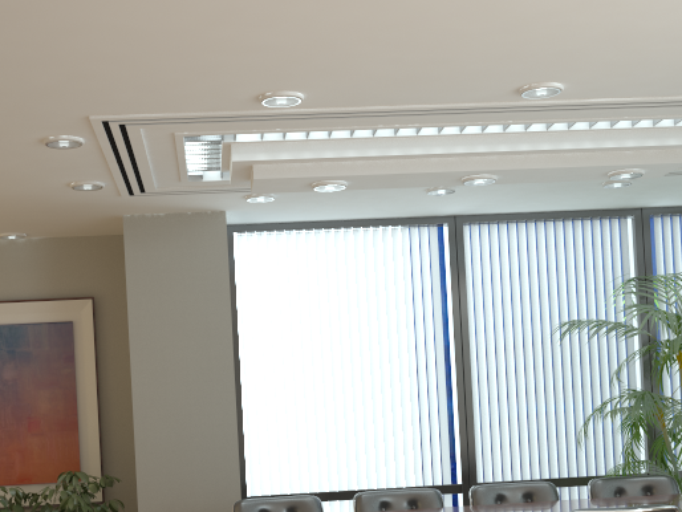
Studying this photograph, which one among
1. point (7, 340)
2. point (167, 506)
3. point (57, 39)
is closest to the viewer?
point (57, 39)

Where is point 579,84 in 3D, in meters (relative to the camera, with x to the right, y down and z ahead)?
(1.21, -0.86, 6.15)

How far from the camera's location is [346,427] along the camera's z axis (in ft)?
32.0

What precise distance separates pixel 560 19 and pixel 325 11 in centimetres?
103

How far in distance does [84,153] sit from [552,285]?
466 centimetres

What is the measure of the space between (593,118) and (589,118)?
24mm

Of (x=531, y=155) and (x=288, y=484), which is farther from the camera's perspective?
(x=288, y=484)

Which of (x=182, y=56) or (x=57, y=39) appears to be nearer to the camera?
(x=57, y=39)

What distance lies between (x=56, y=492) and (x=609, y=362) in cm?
477

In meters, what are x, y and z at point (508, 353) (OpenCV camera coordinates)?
(1.43, 0.83, 10.00)

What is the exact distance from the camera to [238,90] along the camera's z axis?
19.3 ft

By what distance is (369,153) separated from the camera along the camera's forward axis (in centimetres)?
705

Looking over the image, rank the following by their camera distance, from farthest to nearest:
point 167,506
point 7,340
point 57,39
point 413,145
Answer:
point 7,340 → point 167,506 → point 413,145 → point 57,39

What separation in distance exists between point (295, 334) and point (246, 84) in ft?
14.2

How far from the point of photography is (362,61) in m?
5.53

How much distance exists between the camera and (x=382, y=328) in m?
9.93

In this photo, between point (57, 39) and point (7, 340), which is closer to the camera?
point (57, 39)

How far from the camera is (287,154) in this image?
7.00 m

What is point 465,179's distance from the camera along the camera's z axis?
24.4 feet

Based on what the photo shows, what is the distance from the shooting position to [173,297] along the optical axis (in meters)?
9.00

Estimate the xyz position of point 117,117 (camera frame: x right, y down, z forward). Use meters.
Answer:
(-1.16, -0.71, 6.18)

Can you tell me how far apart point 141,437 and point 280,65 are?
4.20 meters

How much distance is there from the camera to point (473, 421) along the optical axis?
9.78 meters
